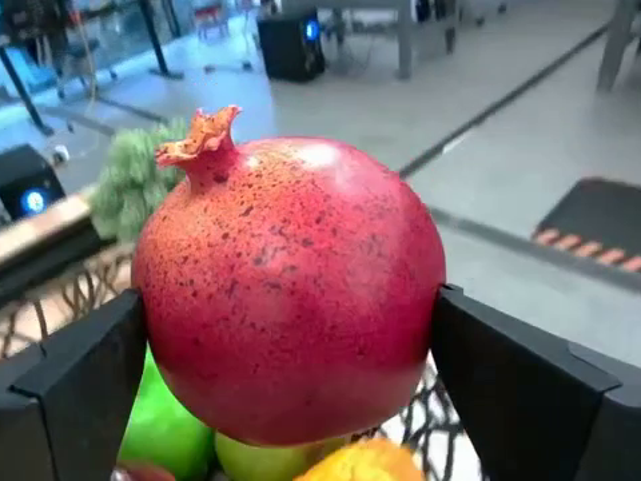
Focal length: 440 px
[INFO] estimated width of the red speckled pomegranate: 7 cm.
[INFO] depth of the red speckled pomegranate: 9 cm.
